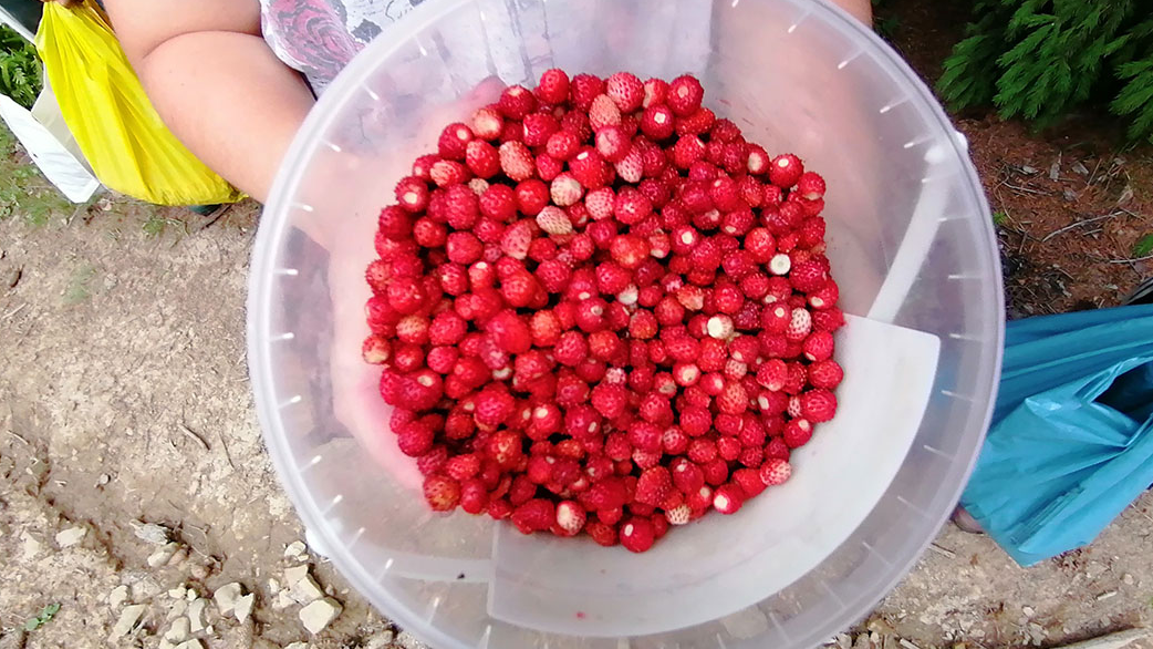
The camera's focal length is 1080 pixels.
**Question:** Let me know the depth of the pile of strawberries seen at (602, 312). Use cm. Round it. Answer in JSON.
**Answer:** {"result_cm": 36}

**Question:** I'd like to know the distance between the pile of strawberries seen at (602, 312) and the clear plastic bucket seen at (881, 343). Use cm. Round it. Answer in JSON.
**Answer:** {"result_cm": 9}

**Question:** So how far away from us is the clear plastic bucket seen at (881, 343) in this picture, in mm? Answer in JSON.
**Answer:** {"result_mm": 340}

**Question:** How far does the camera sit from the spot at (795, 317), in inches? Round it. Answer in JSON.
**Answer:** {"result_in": 14}

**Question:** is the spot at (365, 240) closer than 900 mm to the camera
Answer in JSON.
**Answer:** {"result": true}

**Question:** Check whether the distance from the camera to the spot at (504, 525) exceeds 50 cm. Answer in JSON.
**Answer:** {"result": false}

